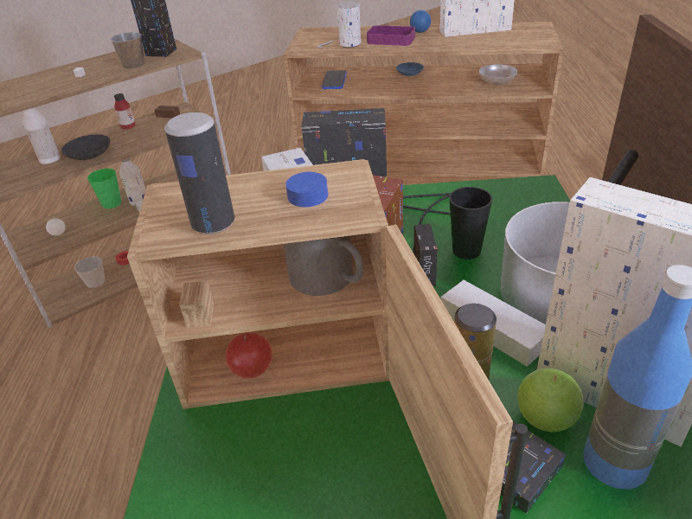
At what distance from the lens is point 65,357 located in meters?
1.824

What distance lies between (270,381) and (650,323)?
0.510 meters

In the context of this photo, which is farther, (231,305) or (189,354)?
(189,354)

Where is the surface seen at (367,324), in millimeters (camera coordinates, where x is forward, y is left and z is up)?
(948, -34, -104)

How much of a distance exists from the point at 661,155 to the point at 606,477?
611 millimetres

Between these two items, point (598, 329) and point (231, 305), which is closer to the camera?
point (598, 329)

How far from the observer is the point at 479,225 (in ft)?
3.358

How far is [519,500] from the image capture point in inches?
27.25

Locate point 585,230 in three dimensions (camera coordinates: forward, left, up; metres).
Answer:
(0.674, -0.270, 0.033)

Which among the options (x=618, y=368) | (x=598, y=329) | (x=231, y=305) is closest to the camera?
(x=618, y=368)

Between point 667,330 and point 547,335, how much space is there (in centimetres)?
21.7

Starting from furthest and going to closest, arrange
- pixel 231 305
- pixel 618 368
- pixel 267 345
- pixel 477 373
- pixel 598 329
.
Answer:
pixel 267 345, pixel 231 305, pixel 598 329, pixel 618 368, pixel 477 373

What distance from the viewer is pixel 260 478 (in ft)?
2.475

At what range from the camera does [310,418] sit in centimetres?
82.3

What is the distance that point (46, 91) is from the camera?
166.4cm

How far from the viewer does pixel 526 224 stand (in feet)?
3.302

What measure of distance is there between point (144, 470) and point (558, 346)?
566mm

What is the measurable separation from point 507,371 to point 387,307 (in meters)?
0.227

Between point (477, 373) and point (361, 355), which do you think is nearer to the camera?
point (477, 373)

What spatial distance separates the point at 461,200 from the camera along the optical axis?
3.488 ft

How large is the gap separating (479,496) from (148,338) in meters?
1.509

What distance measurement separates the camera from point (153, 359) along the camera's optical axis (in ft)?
5.887

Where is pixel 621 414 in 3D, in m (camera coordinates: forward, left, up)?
(0.646, -0.299, -0.168)
